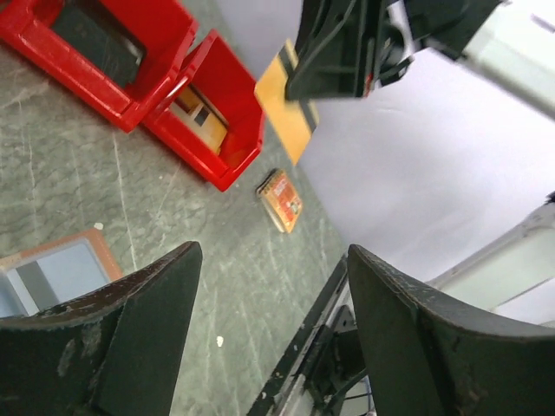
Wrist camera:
1. What's the distance from my viewpoint to the yellow-orange credit card at [293, 126]? A rough figure will do. Use a full sentence.
The yellow-orange credit card at [293, 126] is at a depth of 0.28 metres.
2. Tell me the sideways distance I'd have to cover to line up with the yellow-orange credit card at [293, 126]. A rough figure will do. Use a full sentence.
Measured left/right from the fingertips, the yellow-orange credit card at [293, 126] sits 0.01 metres to the right.
